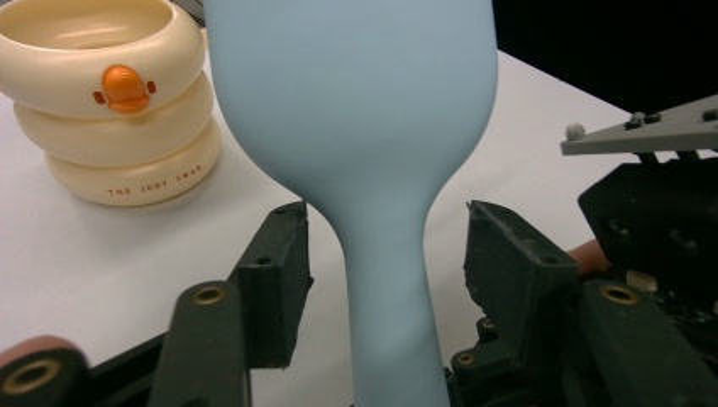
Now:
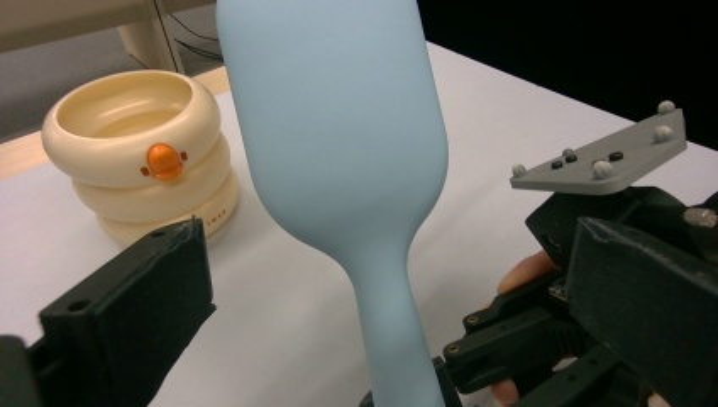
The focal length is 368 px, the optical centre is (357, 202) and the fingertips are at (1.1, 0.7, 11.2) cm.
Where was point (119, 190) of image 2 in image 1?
[67, 121]
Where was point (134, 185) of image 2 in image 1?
[87, 117]
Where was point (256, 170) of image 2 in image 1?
[224, 80]
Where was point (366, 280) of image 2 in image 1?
[364, 247]
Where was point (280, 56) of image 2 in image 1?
out of view
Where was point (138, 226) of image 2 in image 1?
[94, 171]
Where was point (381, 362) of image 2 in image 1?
[372, 371]
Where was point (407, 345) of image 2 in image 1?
[412, 345]
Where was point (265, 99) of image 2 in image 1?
out of view
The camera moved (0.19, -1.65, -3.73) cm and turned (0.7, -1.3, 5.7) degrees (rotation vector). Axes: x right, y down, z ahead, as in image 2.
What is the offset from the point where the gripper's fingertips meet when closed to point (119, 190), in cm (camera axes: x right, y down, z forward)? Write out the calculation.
Same point in image 1: (67, 121)
Lens distortion: small
Corrected for the turn = (67, 121) rotated by (-0.7, 1.3, -5.7) degrees = (75, 155)
Shift in x = 75 - 119 = -44 px
Pixels from centre = 75 - 357 = -282 px
Depth = (focal length * move right - pixels from centre * move ahead) / shift = (368 * 0.19 - (-282) * (-3.73)) / (-44) = (69.92 - 1051.86) / (-44) = -981.94 / (-44) = 22.3 cm
Right of the camera: about -14.6 cm
Down from the camera: about -0.7 cm
From the fingertips = (right, down, depth) - fingertips = (-14.6, -0.7, 22.3) - (1.1, 0.7, 11.2) = (-15.7, -1.4, 11.1) cm
Between the fingers? no
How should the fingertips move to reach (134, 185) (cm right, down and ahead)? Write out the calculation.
Same point in image 1: (87, 117)
Lens distortion: small
Corrected for the turn = (87, 117) rotated by (-0.7, 1.3, -5.7) degrees = (94, 149)
Shift in x = 94 - 134 = -40 px
Pixels from centre = 94 - 357 = -263 px
Depth = (focal length * move right - pixels from centre * move ahead) / shift = (368 * 0.19 - (-263) * (-3.73)) / (-40) = (69.92 - 980.99) / (-40) = -911.07 / (-40) = 22.8 cm
Right of the camera = (x - centre x) * depth / focal length = (134 - 357) * 22.8 / 368 = -13.8 cm
Down from the camera = (y - centre y) * depth / focal length = (185 - 202) * 22.8 / 368 = -1.1 cm
From the fingertips = (right, down, depth) - fingertips = (-13.8, -1.1, 22.8) - (1.1, 0.7, 11.2) = (-14.9, -1.8, 11.6) cm
Between the fingers? no
